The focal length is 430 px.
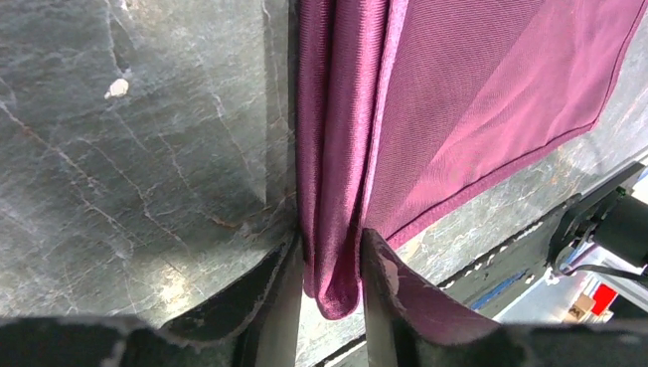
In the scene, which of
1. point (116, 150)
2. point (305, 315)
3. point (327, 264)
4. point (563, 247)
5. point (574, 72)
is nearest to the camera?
point (116, 150)

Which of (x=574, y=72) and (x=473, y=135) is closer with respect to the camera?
(x=473, y=135)

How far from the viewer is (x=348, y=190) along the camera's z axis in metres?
0.130

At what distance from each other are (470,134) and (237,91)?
0.119 metres

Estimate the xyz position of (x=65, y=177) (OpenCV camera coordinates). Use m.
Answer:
(-0.054, -0.001, 0.090)

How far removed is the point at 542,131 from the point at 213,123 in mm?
201

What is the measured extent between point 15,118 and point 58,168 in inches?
0.51

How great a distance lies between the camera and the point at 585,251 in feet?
1.547

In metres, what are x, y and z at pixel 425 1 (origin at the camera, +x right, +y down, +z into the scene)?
(0.030, -0.054, 0.126)

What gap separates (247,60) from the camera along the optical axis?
10.3 centimetres

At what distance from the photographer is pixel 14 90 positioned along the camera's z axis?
77 mm

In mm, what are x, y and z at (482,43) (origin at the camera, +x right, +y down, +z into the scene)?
(59, -52, 157)

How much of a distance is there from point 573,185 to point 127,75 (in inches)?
14.91

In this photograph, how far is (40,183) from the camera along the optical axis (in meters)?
0.088

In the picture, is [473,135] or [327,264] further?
[473,135]

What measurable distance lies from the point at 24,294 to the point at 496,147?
7.74 inches

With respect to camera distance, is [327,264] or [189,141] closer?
[189,141]

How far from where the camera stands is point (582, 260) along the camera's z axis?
0.500 meters

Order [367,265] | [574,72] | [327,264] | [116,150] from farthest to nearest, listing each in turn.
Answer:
1. [574,72]
2. [327,264]
3. [367,265]
4. [116,150]

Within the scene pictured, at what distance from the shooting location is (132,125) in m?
0.094

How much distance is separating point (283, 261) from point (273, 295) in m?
0.022

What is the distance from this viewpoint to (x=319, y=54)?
109mm

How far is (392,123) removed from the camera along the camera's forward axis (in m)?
0.144
